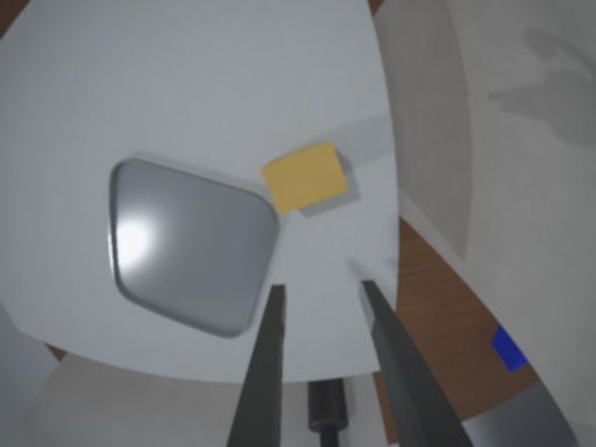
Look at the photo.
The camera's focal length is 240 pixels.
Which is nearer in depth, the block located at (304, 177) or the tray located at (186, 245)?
the block
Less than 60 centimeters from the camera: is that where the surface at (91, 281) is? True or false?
true
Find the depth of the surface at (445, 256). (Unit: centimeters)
approximately 59.0 centimeters
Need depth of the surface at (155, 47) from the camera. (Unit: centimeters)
approximately 17.3 centimeters
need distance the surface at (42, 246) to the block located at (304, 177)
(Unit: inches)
approximately 19.1 inches
